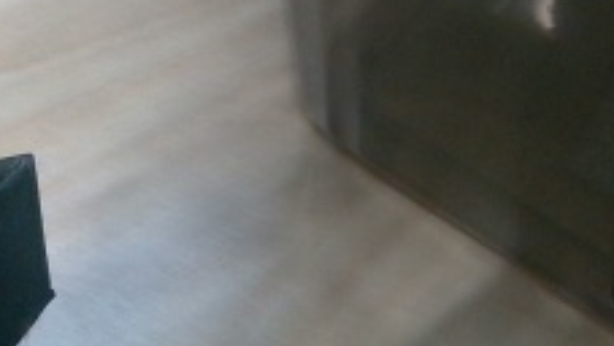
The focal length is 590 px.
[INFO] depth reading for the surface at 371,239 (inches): 5.9
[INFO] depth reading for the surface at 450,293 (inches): 5.7
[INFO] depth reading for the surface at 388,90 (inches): 6.7
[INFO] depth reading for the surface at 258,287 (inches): 5.6
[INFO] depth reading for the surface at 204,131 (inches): 6.4
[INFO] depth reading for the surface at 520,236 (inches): 5.7
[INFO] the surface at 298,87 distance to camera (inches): 6.7
